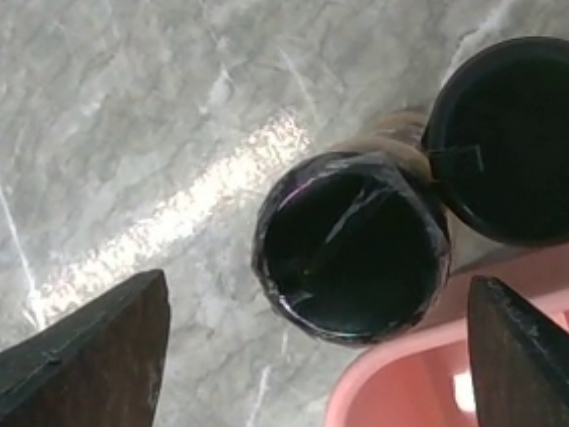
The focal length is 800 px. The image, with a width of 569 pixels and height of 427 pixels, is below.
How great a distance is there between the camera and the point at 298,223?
6.39 inches

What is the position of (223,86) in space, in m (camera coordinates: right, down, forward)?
(-0.020, -0.043, 0.272)

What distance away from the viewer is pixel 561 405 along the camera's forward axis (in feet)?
0.274

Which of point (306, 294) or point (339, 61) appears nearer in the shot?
point (306, 294)

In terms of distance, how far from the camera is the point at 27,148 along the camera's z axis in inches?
11.68

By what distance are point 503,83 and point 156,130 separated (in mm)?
158

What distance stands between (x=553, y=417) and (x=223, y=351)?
0.215 m

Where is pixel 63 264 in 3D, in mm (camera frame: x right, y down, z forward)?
(-81, 19, 301)

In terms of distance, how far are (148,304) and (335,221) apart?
42 millimetres

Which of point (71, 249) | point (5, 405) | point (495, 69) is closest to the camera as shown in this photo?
point (5, 405)

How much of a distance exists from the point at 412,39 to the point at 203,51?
7.1cm

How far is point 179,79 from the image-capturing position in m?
0.276

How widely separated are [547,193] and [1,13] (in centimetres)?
21.6

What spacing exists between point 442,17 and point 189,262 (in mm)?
122

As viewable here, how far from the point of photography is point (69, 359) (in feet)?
0.337

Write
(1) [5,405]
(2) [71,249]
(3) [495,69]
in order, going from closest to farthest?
1. (1) [5,405]
2. (3) [495,69]
3. (2) [71,249]

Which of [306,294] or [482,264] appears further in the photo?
[482,264]

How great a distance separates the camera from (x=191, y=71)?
10.81 inches

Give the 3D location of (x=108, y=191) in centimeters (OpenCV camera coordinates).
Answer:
(-6.3, -0.8, 29.1)

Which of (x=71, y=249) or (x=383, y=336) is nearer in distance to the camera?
(x=383, y=336)

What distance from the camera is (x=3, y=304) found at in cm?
31.2

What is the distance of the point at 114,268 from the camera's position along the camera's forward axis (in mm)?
296

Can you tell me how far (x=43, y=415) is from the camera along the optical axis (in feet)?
0.308
